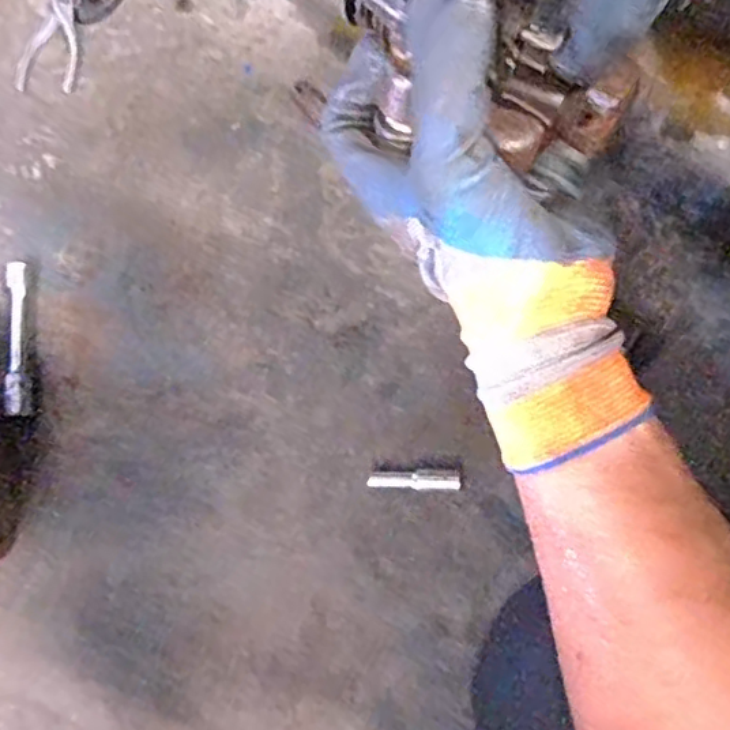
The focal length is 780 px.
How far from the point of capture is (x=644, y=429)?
277 millimetres

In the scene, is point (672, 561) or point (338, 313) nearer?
point (672, 561)

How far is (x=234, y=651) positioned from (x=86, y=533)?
167mm

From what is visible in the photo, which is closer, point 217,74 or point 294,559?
point 294,559

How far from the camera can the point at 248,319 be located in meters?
0.734

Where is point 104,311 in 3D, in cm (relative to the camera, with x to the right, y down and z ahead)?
(-24.3, -5.2, 75.1)

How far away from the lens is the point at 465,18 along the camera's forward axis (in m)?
0.234

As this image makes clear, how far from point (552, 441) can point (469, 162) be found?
9.9 centimetres

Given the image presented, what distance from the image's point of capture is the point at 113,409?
2.369 ft

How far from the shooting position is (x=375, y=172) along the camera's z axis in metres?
0.310

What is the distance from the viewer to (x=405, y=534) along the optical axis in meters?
0.670

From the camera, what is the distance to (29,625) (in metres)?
0.682

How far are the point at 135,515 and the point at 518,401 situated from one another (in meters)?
0.508

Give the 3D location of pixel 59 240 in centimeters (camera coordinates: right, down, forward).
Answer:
(-29.5, -12.3, 77.8)

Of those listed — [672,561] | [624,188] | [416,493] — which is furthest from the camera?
[624,188]

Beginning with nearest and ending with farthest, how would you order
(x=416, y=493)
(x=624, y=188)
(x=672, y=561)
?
(x=672, y=561)
(x=416, y=493)
(x=624, y=188)

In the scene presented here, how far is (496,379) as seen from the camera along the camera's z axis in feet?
0.907

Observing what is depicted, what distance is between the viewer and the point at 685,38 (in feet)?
2.536

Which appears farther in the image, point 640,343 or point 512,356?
point 640,343

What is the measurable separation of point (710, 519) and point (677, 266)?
49.8 cm

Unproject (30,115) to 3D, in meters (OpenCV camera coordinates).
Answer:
(-0.339, -0.257, 0.817)

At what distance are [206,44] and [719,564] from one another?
2.449 ft

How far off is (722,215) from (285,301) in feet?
1.388
